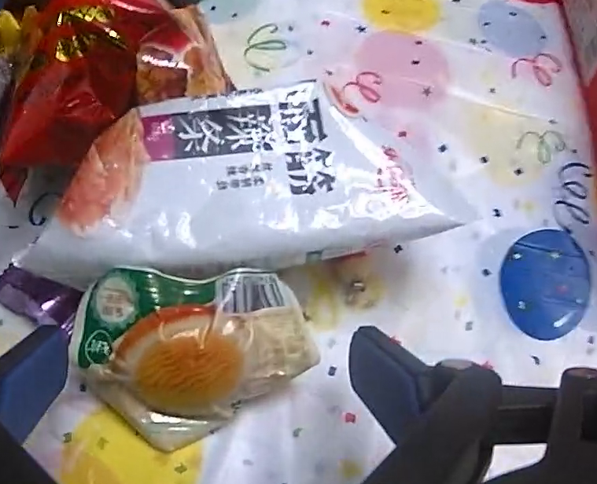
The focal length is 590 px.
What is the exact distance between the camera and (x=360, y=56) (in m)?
0.265

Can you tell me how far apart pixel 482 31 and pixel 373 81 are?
0.251 feet

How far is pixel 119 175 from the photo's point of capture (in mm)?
169

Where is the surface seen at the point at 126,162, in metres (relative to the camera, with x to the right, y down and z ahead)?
(-0.052, -0.024, 0.171)

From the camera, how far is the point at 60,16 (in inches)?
6.89

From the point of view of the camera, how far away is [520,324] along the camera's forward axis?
0.204 metres

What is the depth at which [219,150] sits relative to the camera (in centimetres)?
17.6

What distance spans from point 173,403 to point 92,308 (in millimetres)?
37

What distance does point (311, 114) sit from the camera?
18.1 centimetres

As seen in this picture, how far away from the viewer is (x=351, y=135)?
180 millimetres

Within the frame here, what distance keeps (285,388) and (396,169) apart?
7.8 centimetres

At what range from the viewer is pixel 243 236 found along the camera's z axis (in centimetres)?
16.9

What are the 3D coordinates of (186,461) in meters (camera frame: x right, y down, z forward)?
(-0.033, 0.070, 0.174)

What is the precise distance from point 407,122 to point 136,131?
0.123m

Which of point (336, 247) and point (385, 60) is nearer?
point (336, 247)

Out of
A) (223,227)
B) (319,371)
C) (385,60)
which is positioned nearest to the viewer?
(223,227)

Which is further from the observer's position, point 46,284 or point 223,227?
point 46,284
